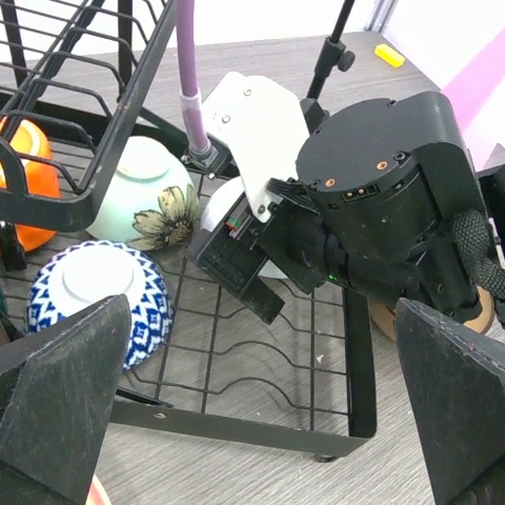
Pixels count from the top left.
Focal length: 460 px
To land on the blue-patterned bowl at (100, 268), should the dish rack at (240, 404) move up or down on screen? Answer in JSON. -> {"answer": "up"}
Relative to the blue-patterned bowl at (100, 268), is the gripper positioned on the left or the right in this image? Answer in JSON. -> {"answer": "right"}
To get the blue-patterned bowl at (100, 268) over to the dish rack at (240, 404), would it have to go right or left in the image? Answer in JSON. -> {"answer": "right"}
